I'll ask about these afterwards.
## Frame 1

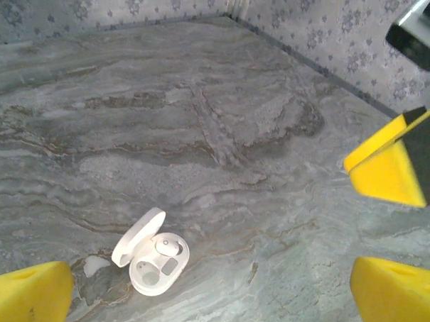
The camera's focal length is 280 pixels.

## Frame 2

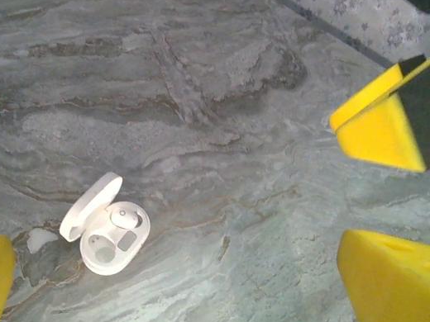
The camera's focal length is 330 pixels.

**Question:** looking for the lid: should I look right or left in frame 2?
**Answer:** left

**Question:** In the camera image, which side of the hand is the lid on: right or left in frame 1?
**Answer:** left

